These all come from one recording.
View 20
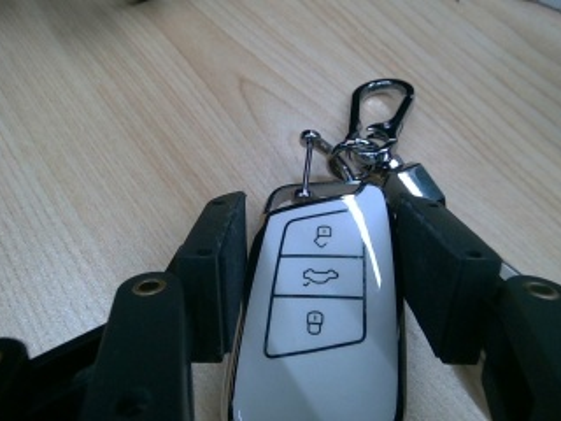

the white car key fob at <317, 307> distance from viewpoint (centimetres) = 8.0
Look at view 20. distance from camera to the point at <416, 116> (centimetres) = 13.8
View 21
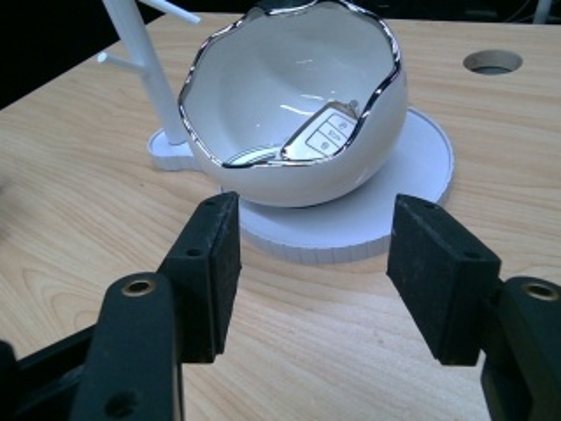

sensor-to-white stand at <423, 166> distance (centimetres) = 25.7
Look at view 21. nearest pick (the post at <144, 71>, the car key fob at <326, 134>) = car key fob
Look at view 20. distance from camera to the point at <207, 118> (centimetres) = 13.4
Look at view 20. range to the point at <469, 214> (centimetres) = 11.9
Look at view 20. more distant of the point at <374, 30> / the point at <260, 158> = point at <374, 30>
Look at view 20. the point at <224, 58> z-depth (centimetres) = 14.9
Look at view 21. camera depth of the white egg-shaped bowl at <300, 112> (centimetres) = 27.3
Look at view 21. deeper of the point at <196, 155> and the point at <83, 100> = point at <83, 100>
